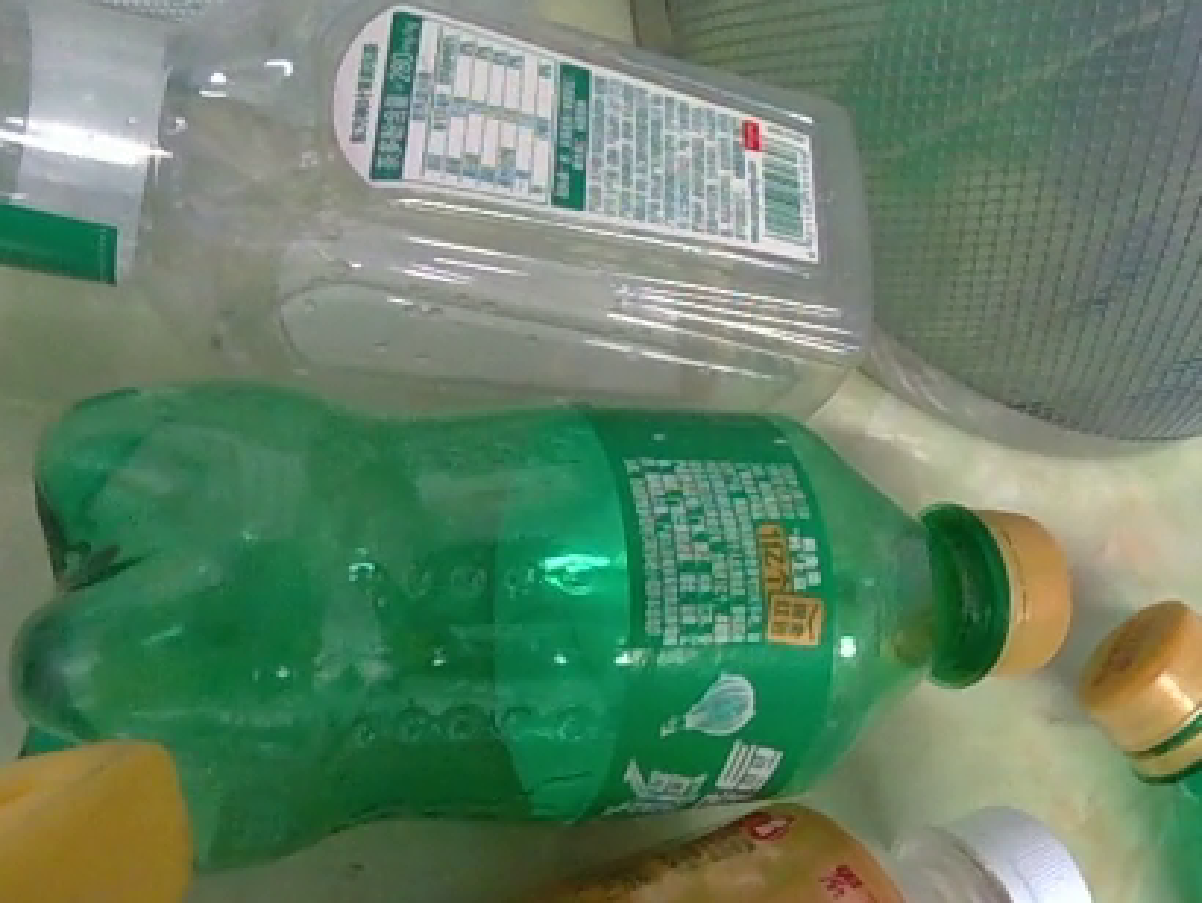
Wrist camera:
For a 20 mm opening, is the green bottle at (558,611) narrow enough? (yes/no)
no
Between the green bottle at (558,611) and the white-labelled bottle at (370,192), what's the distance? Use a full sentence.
A straight line from the green bottle at (558,611) to the white-labelled bottle at (370,192) would be 64 mm long.
